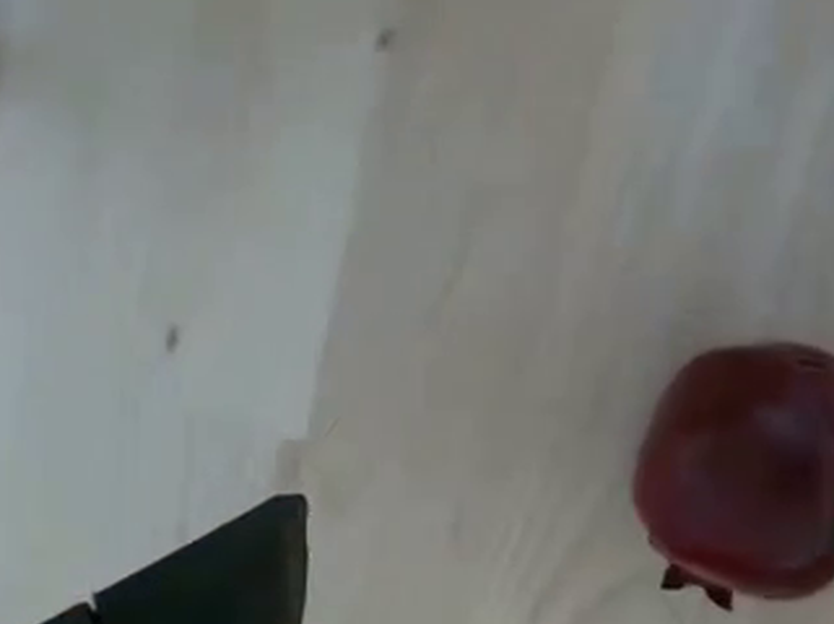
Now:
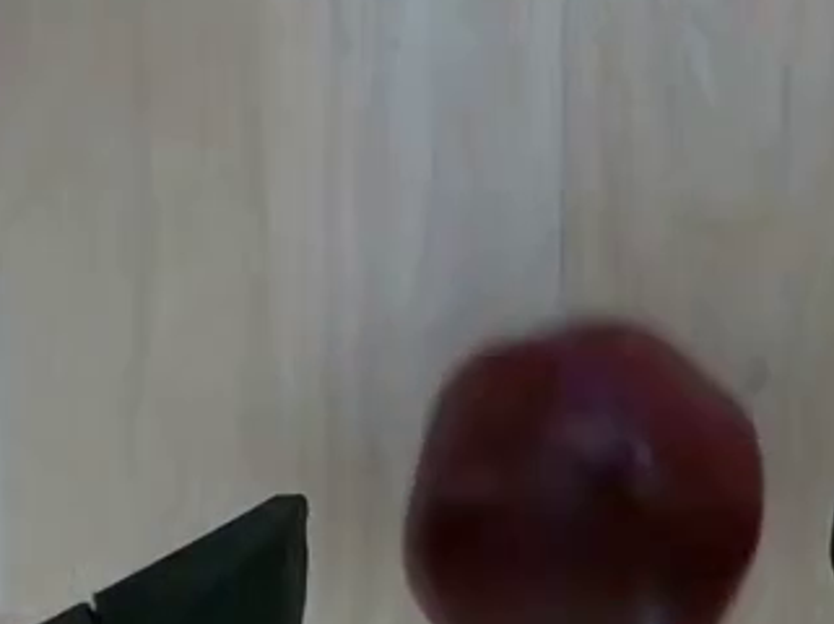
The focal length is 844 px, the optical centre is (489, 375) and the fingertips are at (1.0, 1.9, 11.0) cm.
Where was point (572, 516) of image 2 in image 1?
[769, 470]
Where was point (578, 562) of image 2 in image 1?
[764, 499]
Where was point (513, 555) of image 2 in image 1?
[720, 486]
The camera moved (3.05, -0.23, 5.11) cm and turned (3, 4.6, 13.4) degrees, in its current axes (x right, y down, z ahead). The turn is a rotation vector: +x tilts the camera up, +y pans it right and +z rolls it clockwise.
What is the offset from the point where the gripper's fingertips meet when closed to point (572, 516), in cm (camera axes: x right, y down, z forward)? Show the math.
Match in image 1: (769, 470)
Lens distortion: small
Without the rotation = (769, 470) rotated by (-3, -4.6, -13.4) degrees = (716, 453)
Shift in x = 716 - 572 = 144 px
Pixels from centre = 716 - 489 = 227 px
Depth = (focal length * move right - pixels from centre * move ahead) / shift = (844 * 3.05 - 227 * 5.11) / 144 = (2574.2 - 1159.97) / 144 = 1414.23 / 144 = 9.8 cm
Right of the camera = (x - centre x) * depth / focal length = (572 - 489) * 9.8 / 844 = 1.0 cm
Down from the camera = (y - centre y) * depth / focal length = (516 - 375) * 9.8 / 844 = 1.6 cm
Offset = (right, down, depth) - fingertips = (1.0, 1.6, 9.8) - (1.0, 1.9, 11.0) = (0.0, -0.3, -1.2) cm
Is that point where the fingertips would close? yes
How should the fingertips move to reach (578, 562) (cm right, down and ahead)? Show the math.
Match in image 1: (764, 499)
Lens distortion: small
Without the rotation = (764, 499) rotated by (-3, -4.6, -13.4) degrees = (719, 482)
Shift in x = 719 - 578 = 141 px
Pixels from centre = 719 - 489 = 230 px
Depth = (focal length * move right - pixels from centre * move ahead) / shift = (844 * 3.05 - 230 * 5.11) / 141 = (2574.2 - 1175.3) / 141 = 1398.9 / 141 = 9.9 cm
Right of the camera = (x - centre x) * depth / focal length = (578 - 489) * 9.9 / 844 = 1.0 cm
Down from the camera = (y - centre y) * depth / focal length = (562 - 375) * 9.9 / 844 = 2.2 cm
Offset = (right, down, depth) - fingertips = (1.0, 2.2, 9.9) - (1.0, 1.9, 11.0) = (0.0, 0.3, -1.1) cm
Is that point where the fingertips would close? yes
